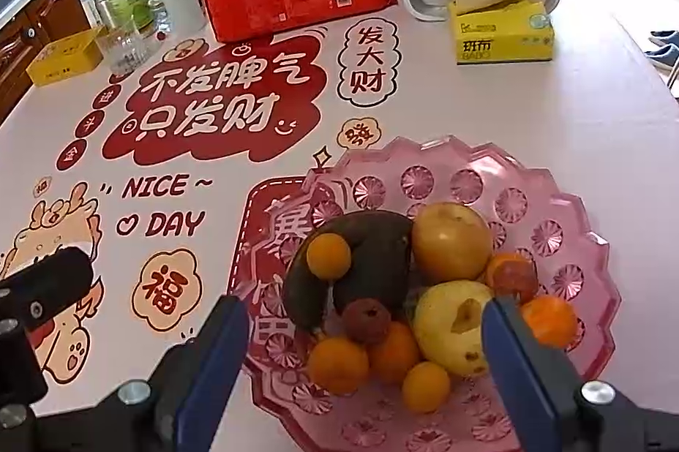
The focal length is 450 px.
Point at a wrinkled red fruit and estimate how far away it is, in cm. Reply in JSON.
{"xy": [364, 317], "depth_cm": 28.7}
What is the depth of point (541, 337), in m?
0.261
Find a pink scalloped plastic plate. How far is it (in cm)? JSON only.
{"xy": [369, 433], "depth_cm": 25.9}
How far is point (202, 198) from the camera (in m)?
0.474
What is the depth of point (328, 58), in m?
0.619
